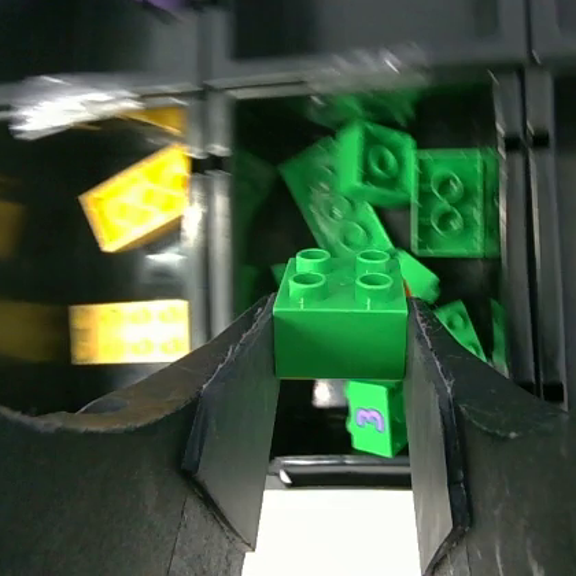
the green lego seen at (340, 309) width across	3 cm
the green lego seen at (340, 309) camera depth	13 cm
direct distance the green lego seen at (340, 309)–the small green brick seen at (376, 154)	14 cm
